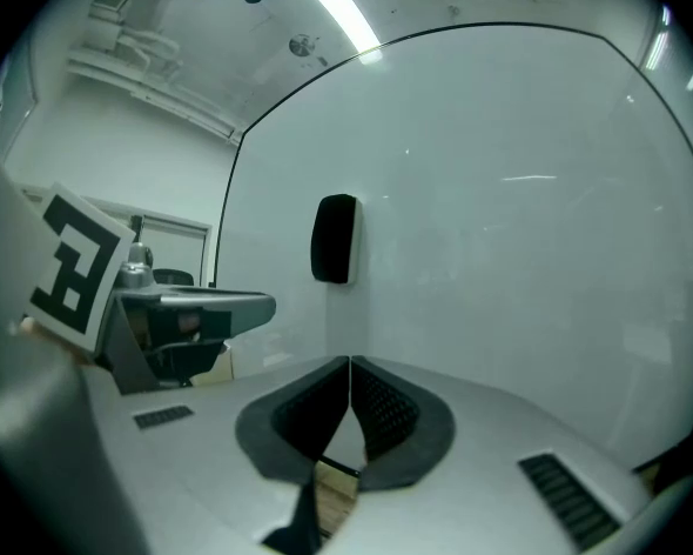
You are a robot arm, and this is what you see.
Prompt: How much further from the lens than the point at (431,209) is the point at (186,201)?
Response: 121.9 centimetres more distance.

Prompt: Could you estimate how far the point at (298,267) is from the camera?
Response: Somewhere near 28.2 centimetres.

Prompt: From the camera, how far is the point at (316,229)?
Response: That's 21.6 centimetres.

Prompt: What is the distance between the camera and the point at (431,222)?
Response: It's roughly 18.3 centimetres from the lens.

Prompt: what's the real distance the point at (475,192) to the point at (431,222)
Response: I get 6.1 centimetres.

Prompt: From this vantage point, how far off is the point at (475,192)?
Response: Around 15.8 centimetres.

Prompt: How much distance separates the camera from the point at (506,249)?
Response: It's roughly 14.3 centimetres from the lens.

